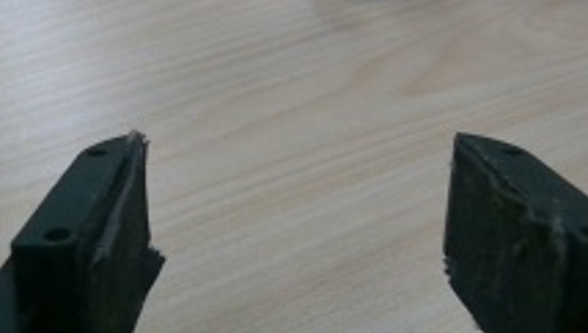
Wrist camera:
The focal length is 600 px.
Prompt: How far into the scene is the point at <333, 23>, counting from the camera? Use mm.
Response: That's 263 mm.

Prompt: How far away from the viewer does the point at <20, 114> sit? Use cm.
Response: 21.1 cm.

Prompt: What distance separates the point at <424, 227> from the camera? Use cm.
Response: Its depth is about 17.4 cm.

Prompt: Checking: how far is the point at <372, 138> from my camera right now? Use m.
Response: Close to 0.203 m.

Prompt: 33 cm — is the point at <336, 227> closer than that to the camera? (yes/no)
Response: Yes.

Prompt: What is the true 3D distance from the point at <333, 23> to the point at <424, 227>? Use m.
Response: The distance is about 0.121 m.

